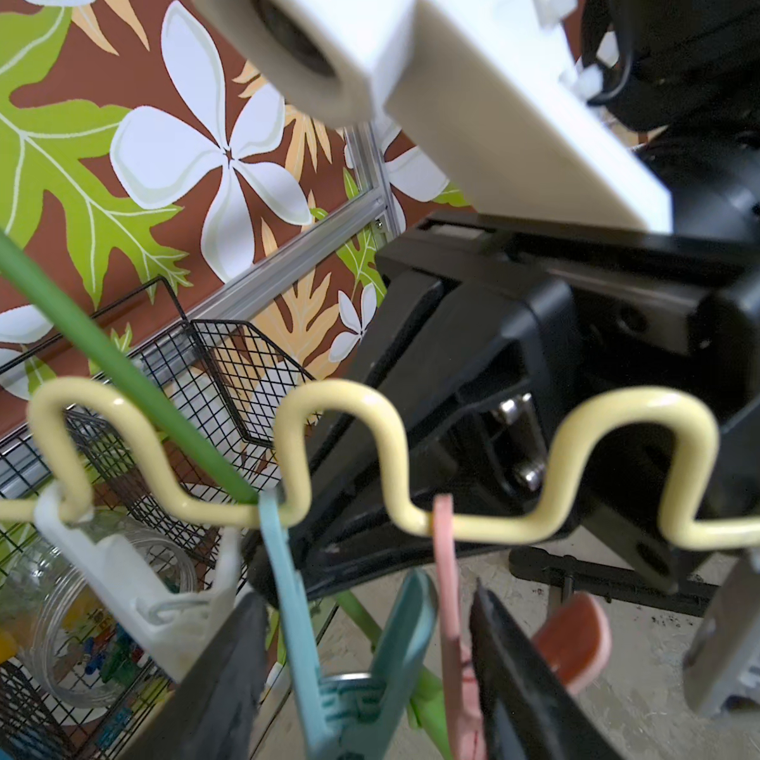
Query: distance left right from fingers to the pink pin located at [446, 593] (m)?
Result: 0.014 m right
